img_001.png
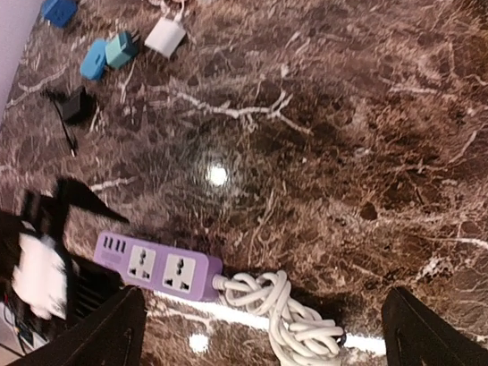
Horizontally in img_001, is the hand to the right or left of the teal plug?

right

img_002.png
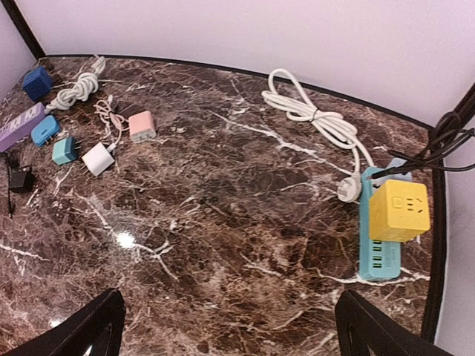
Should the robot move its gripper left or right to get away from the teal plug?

right

